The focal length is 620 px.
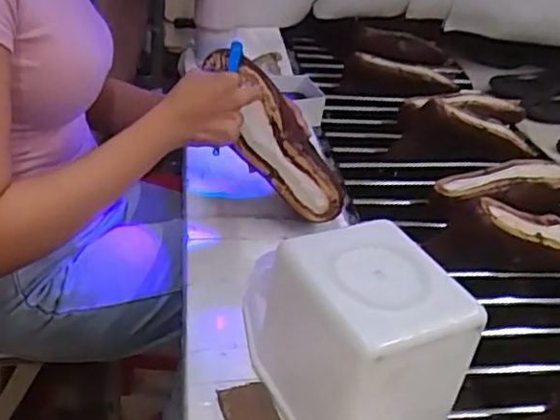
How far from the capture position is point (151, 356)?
4.720 feet

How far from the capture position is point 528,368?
0.763 metres

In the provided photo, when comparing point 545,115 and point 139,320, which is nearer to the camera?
point 139,320

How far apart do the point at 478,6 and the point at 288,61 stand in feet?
1.538

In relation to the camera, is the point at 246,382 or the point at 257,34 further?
the point at 257,34

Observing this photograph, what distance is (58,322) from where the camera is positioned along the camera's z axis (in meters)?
0.765

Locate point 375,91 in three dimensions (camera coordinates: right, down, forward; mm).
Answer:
(209, -261, 1388)

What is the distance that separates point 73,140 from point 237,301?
0.926 feet

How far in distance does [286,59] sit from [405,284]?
2.885 ft

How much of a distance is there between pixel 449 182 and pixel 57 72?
640 mm

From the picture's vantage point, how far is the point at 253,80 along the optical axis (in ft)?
2.530

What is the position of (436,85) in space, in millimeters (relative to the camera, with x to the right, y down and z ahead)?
(335, -266, 1359)

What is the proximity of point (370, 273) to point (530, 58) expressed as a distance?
120.5cm

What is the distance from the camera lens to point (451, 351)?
51.7 centimetres

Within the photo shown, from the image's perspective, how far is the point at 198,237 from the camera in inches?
32.37

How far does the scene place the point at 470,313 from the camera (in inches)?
20.46

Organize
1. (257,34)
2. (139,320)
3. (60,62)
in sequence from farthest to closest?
(257,34)
(139,320)
(60,62)

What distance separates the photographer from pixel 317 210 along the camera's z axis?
83.0cm

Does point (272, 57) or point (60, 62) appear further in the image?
point (272, 57)

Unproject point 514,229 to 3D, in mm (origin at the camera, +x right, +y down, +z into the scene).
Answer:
(299, 25, 816)

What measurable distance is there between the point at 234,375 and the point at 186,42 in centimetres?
93.4

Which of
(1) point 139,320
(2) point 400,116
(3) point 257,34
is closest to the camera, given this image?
(1) point 139,320

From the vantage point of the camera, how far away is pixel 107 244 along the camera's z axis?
828 millimetres
